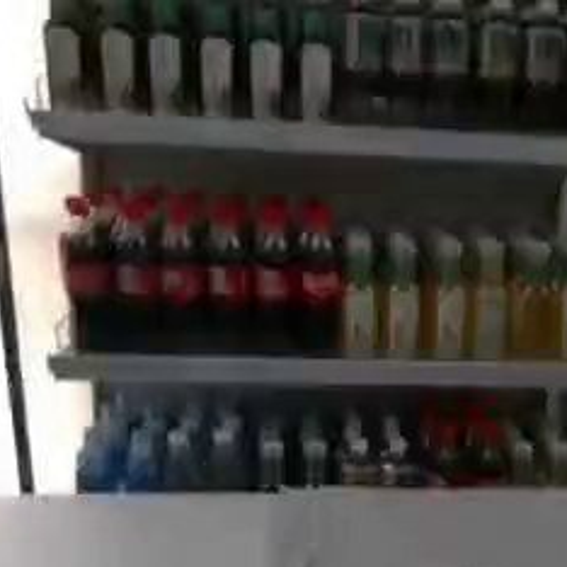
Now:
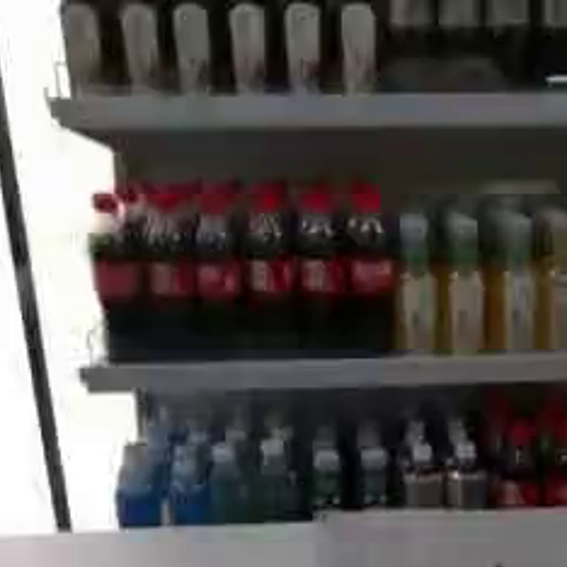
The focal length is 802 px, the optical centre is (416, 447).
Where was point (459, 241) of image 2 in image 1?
[399, 259]
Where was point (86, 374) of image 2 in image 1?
[53, 362]
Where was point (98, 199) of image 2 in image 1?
[70, 203]
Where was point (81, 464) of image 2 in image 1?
[32, 445]
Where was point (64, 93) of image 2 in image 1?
[43, 105]
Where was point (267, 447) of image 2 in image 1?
[218, 435]
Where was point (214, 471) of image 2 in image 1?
[168, 454]
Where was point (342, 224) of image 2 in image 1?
[295, 237]
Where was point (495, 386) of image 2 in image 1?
[426, 389]
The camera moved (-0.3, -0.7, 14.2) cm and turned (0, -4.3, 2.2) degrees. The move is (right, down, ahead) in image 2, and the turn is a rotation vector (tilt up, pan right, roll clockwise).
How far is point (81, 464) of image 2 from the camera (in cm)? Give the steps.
Match in image 1: (32, 445)
Lens distortion: small
With the camera's turn undone = (32, 445) rotated by (0, 4.3, -2.2) degrees = (104, 458)
Parallax in x = 104 - 81 = 23 px
Pixels from centre = 104 - 416 = -312 px
Depth = (focal length * move right - pixels from centre * move ahead) / parallax = (802 * (-0.3) - (-312) * 14.2) / 23 = (-240.6 - (-4430.4)) / 23 = 4189.8 / 23 = 182.2 cm
